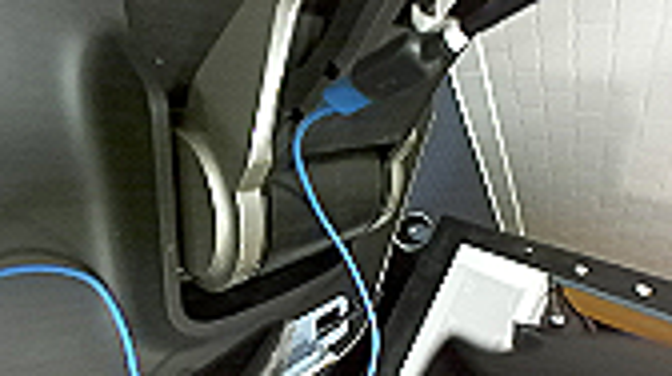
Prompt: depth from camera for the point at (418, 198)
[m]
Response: Close to 1.328 m.

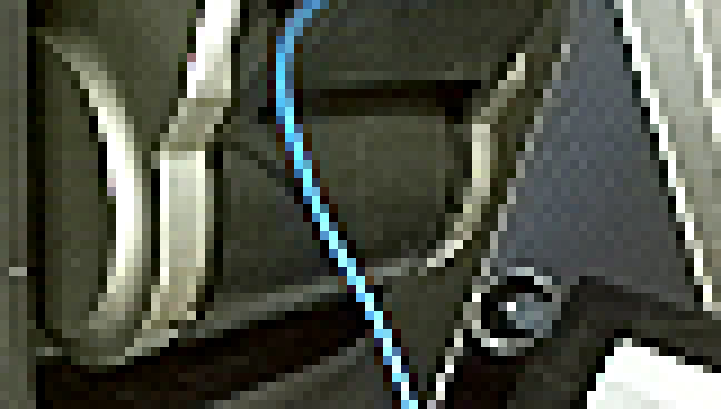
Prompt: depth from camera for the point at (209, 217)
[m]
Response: Close to 0.247 m.

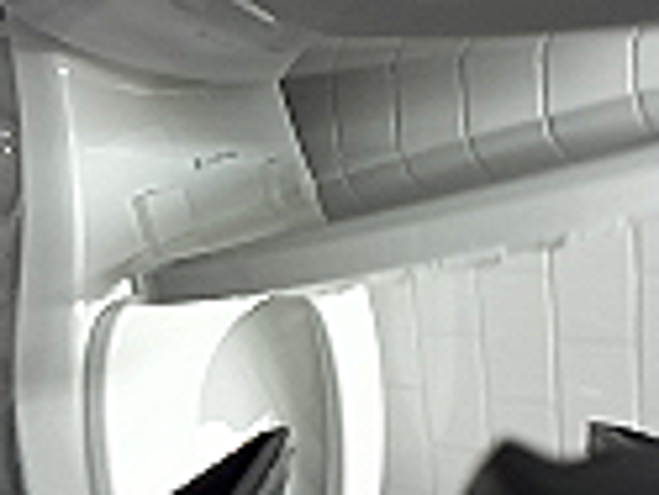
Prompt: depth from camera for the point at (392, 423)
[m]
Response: Close to 0.644 m.

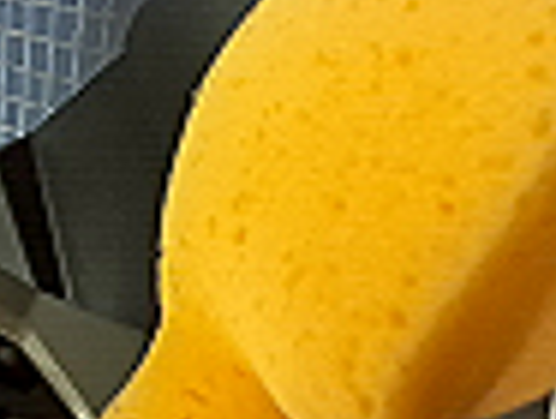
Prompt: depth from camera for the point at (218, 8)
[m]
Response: Close to 0.327 m.

